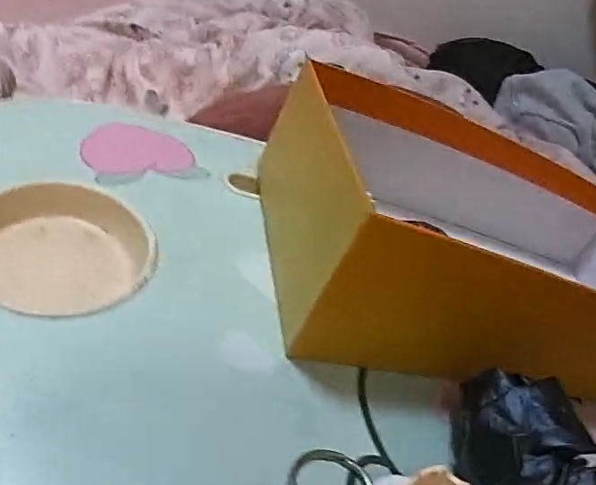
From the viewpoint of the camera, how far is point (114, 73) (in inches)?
25.13

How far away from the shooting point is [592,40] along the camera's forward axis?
4.240 feet

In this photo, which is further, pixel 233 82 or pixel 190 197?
pixel 233 82

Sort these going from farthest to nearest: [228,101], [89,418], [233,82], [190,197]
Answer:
[233,82]
[228,101]
[190,197]
[89,418]

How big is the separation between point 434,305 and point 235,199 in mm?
119

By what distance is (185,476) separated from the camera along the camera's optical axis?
147mm

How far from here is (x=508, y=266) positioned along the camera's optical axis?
17.8cm

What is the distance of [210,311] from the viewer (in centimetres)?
20.4

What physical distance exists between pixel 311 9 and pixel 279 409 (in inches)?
42.89

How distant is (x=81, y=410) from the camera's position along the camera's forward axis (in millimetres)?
151

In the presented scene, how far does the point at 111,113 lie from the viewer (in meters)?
0.294

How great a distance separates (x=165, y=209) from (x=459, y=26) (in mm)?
1306

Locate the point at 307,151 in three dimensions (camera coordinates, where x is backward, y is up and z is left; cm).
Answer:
(-22.7, 3.8, -0.4)

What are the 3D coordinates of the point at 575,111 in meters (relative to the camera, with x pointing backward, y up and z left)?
(-1.160, 0.343, -0.636)

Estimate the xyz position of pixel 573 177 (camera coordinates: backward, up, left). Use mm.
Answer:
(-316, 49, -171)

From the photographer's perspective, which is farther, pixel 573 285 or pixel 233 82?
pixel 233 82

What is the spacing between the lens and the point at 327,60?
0.584 metres

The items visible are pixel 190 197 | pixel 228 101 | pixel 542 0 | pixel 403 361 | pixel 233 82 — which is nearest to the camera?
pixel 403 361

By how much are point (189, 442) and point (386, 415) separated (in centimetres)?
7.7

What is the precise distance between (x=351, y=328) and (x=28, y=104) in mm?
216

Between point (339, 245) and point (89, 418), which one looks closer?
point (89, 418)

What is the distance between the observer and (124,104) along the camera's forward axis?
61.7 centimetres

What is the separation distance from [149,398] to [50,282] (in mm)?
65
